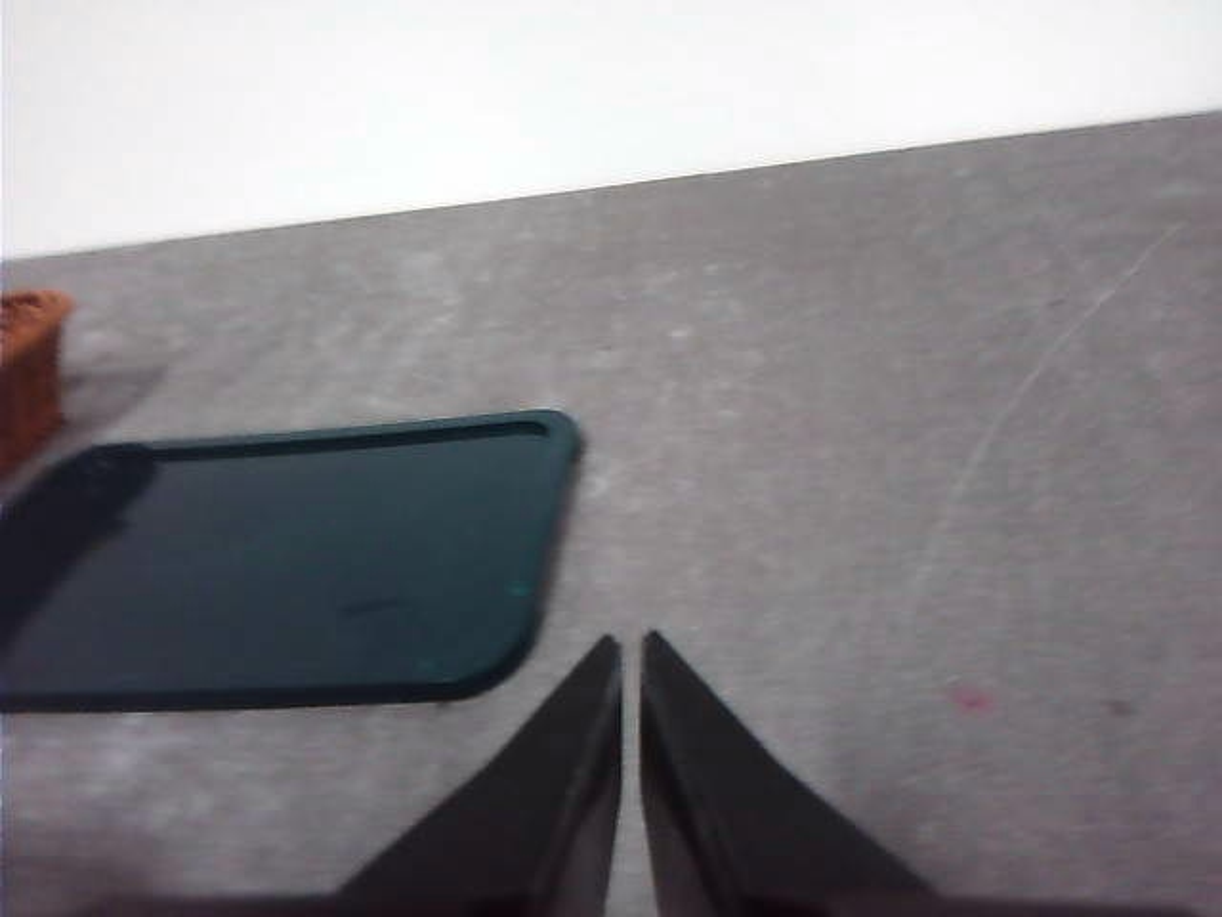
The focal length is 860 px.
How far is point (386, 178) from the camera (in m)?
0.70
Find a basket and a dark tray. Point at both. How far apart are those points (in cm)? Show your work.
Basket: pixel (29, 363), depth ≈ 44.3 cm
Dark tray: pixel (285, 572), depth ≈ 34.1 cm
Offset across the image ≈ 19.5 cm
Depth offset = 44.3 - 34.1 = 10.2 cm
Distance = sqrt(offset across the image^2 + depth offset^2) = sqrt(19.5^2 + 10.2^2) = 22.0 cm
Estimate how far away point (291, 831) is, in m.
0.25
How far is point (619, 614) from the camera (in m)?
0.30
